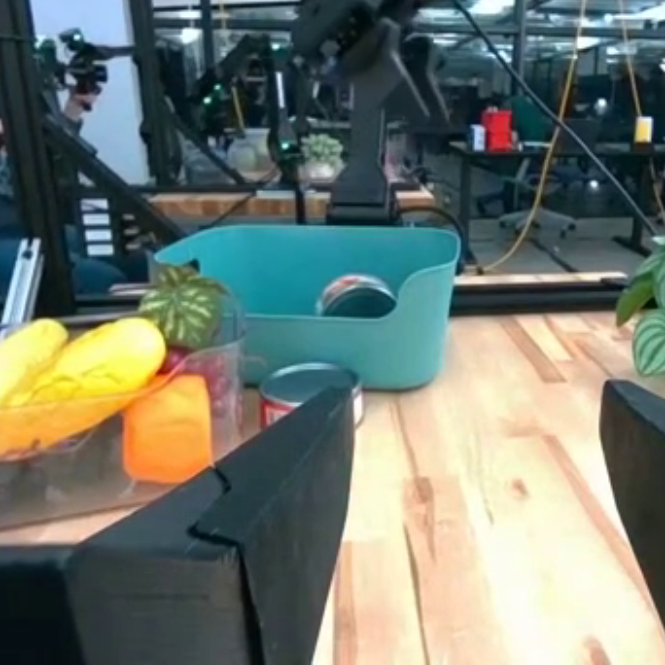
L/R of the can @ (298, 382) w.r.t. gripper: Left
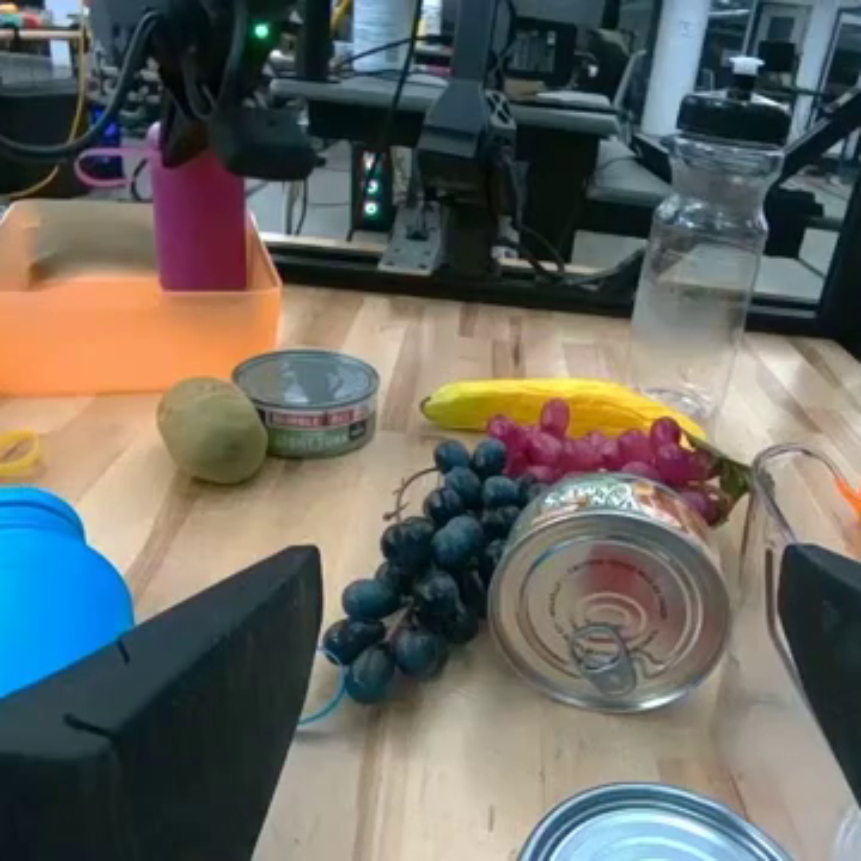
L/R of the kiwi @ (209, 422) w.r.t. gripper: Left
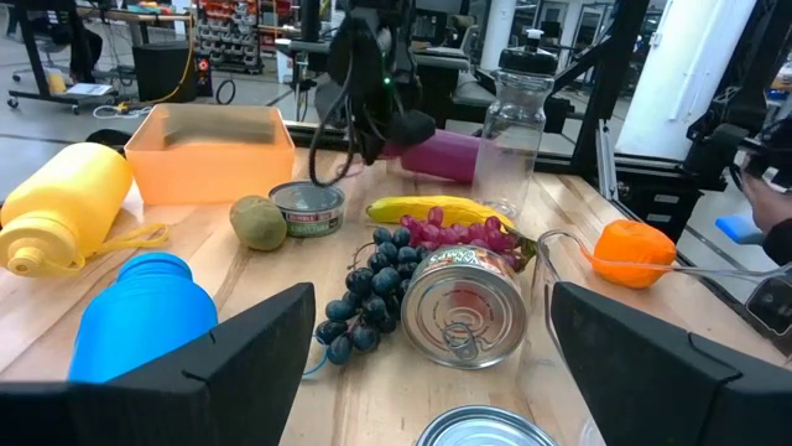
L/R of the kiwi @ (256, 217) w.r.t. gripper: Left
